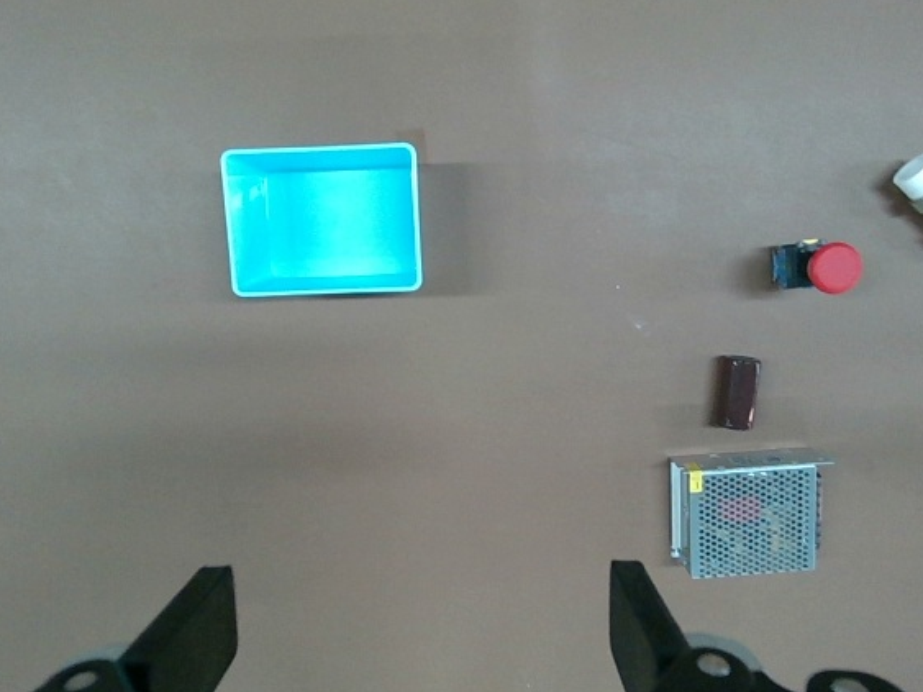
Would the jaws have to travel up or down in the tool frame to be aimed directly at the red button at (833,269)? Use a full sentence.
For pointing at the red button at (833,269), the required vertical shift in the gripper frame is up.
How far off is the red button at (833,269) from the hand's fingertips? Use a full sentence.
Measured at the fingertips, my distance to the red button at (833,269) is 432 millimeters.
